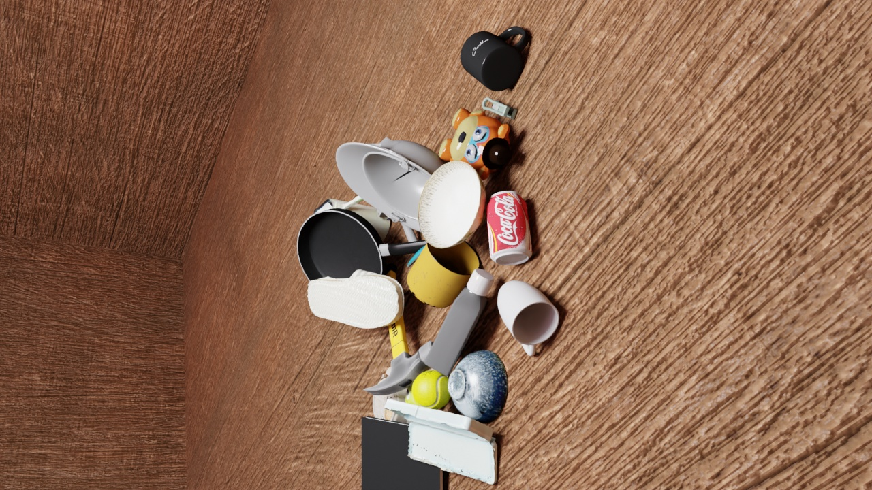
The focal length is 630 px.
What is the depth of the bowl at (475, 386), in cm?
99.4
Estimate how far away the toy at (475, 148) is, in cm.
106.4
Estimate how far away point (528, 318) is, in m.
0.881
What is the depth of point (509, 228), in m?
0.938
